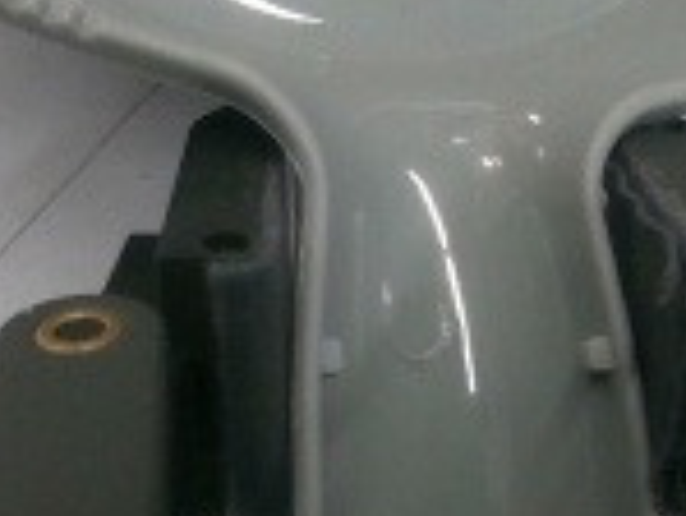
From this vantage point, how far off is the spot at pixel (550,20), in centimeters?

12.5 cm

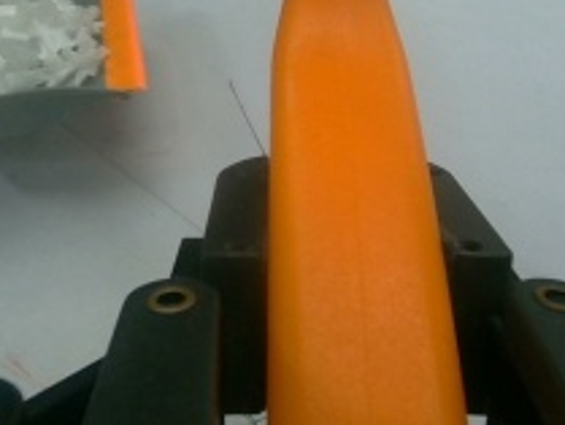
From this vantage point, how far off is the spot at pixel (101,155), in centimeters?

32.3 cm

